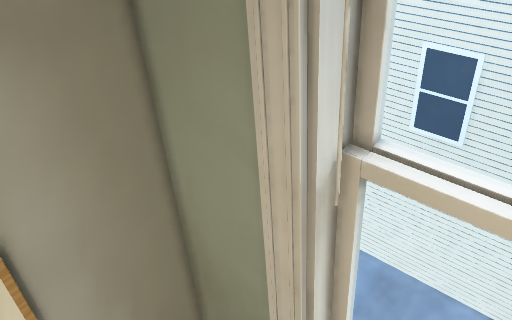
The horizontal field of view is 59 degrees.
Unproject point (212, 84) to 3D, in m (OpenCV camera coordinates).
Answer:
(-0.086, -0.150, 0.905)

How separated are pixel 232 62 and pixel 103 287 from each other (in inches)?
27.99

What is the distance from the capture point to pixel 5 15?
77.7 centimetres

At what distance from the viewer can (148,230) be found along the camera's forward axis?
1236 mm

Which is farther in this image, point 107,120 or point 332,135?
point 107,120

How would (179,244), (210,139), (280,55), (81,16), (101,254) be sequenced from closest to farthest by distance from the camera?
(280,55) < (81,16) < (210,139) < (101,254) < (179,244)

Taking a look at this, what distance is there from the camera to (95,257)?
112.6 centimetres

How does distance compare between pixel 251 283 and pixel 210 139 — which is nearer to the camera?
pixel 210 139

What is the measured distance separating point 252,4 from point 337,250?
574 millimetres

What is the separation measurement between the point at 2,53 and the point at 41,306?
1.924 ft

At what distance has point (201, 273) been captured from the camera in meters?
1.413

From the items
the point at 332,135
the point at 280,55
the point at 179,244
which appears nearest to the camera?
the point at 280,55

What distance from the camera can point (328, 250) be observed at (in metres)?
1.006

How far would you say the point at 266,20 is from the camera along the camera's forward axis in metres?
0.699

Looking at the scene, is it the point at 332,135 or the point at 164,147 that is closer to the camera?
the point at 332,135

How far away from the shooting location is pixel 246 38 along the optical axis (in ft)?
2.554

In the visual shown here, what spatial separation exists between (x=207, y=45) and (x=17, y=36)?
333 millimetres

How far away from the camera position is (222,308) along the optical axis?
143.9 cm

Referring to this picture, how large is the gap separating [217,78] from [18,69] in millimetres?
360

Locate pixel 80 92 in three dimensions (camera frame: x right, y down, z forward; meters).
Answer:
(-0.359, -0.138, 0.935)

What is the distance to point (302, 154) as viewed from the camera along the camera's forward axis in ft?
2.640

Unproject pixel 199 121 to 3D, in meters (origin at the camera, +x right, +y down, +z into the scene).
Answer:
(-0.124, -0.084, 1.002)

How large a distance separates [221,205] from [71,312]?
1.501 feet
